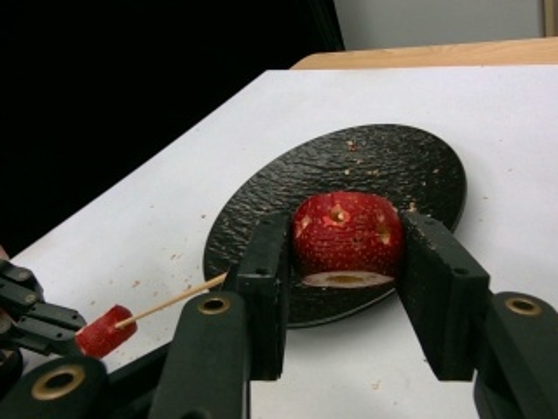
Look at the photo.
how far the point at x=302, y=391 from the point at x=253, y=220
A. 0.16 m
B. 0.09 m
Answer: A.
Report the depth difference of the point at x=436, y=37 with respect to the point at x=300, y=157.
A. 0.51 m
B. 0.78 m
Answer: B.
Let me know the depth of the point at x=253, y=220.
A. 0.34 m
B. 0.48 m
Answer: A.
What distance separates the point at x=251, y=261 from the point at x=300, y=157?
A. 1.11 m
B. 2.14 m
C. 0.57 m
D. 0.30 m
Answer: D.
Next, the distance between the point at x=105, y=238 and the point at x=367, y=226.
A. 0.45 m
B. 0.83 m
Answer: A.
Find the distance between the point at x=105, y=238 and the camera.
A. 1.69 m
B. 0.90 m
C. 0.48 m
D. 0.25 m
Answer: C.
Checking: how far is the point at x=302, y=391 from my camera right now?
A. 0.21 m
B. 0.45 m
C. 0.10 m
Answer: A.
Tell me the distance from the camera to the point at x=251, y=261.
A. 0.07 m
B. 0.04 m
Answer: A.
